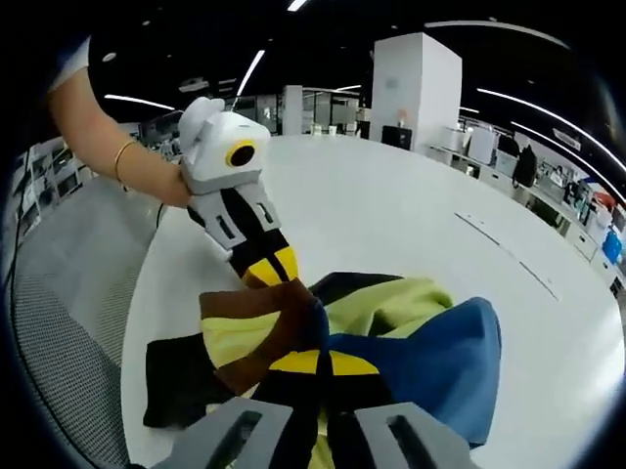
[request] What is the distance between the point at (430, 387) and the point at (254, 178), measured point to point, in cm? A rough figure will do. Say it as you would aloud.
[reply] twenty-two centimetres
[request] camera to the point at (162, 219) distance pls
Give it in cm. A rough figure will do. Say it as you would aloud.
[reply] thirty-two centimetres
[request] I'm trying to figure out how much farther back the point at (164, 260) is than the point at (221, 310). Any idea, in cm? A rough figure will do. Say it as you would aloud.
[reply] ten centimetres
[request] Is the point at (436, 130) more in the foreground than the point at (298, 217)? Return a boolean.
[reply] false
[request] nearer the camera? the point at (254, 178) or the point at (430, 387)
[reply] the point at (430, 387)
